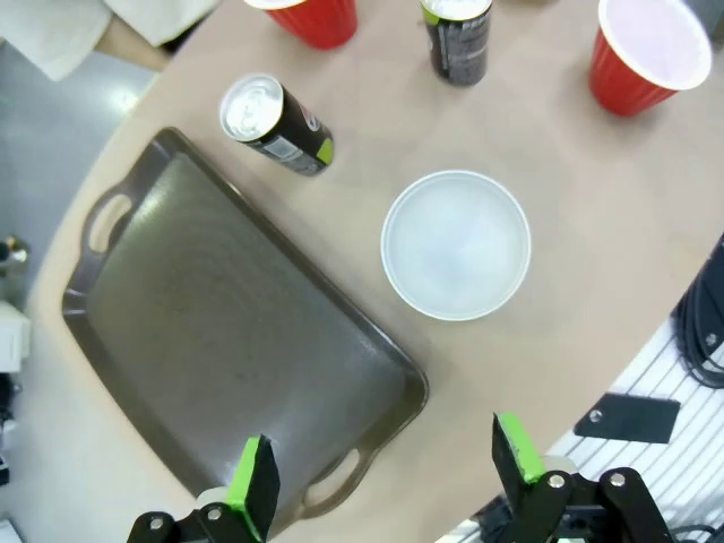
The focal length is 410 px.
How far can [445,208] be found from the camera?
0.333 metres

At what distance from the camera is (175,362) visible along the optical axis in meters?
0.364

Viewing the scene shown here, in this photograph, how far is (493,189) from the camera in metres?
0.324

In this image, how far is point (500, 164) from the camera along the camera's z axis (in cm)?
32.9

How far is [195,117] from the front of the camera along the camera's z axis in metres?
0.361

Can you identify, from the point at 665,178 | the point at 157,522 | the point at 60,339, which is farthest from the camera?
the point at 60,339

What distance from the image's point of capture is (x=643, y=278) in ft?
1.038

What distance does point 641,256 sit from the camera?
1.038ft

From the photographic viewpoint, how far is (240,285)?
354mm

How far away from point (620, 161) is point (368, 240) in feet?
0.823

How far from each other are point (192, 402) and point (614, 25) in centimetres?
47.8

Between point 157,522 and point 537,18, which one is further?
point 537,18

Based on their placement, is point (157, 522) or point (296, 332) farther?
point (296, 332)

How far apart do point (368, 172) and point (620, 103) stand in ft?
0.769

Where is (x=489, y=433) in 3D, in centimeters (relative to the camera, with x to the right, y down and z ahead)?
(12.1, 13.7, 33.6)

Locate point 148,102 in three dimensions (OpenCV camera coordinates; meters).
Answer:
(-0.215, -0.187, 0.368)

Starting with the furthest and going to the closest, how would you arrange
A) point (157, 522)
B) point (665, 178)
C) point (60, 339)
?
1. point (60, 339)
2. point (665, 178)
3. point (157, 522)

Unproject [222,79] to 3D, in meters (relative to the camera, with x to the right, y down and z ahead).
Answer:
(-0.129, -0.197, 0.357)

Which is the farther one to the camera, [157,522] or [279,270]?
[279,270]

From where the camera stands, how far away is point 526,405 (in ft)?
1.087

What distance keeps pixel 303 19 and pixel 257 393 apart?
0.323 m

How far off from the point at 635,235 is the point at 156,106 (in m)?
0.487

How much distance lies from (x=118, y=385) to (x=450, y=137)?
1.345ft
